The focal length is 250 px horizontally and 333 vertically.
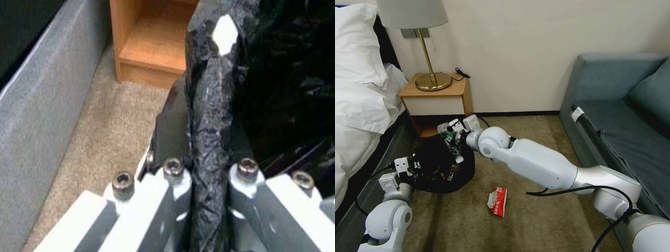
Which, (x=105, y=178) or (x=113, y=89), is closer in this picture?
(x=105, y=178)

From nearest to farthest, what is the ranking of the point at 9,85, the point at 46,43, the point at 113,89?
the point at 9,85 → the point at 46,43 → the point at 113,89

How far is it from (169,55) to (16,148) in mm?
426

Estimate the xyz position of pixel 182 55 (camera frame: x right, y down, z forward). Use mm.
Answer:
(43, -148, 705)

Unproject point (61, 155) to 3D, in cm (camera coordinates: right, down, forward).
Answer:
(-23.4, 4.8, 56.5)

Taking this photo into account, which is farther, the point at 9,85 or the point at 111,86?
the point at 111,86

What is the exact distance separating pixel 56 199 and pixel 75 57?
24.2 centimetres

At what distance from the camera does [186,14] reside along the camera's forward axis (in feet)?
2.738

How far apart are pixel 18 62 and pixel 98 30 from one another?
0.983ft

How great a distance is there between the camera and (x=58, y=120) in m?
0.538

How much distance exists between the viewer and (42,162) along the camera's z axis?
49.4cm

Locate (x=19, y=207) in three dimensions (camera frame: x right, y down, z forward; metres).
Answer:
(-0.252, 0.104, 0.437)

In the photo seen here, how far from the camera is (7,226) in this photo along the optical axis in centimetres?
41.5

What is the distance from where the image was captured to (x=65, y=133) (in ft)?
1.887

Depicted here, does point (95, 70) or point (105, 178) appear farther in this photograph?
point (95, 70)

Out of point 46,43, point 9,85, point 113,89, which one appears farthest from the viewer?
point 113,89

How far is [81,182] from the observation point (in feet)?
1.818

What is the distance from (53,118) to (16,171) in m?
0.116

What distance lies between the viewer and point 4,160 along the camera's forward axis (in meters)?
0.390

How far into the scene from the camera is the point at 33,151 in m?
0.459

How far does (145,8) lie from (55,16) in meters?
0.358

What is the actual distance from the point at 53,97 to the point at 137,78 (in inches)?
10.68

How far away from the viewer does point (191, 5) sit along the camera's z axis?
2.865 feet
